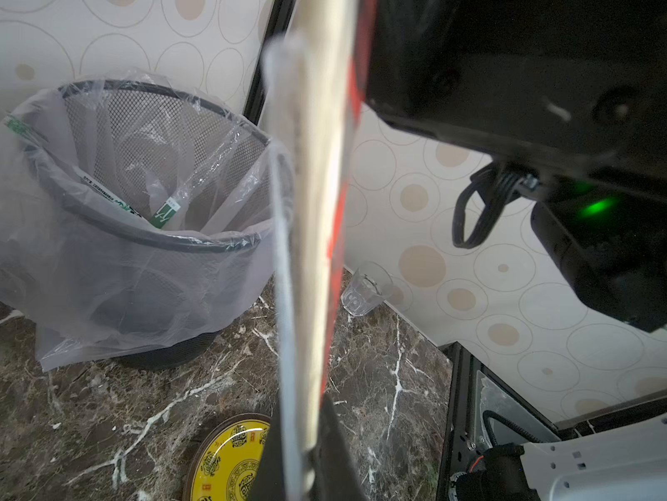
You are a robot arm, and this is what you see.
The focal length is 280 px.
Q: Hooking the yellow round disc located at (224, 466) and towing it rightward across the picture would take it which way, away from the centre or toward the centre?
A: Toward the centre.
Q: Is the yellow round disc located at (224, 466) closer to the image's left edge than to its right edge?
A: Yes.
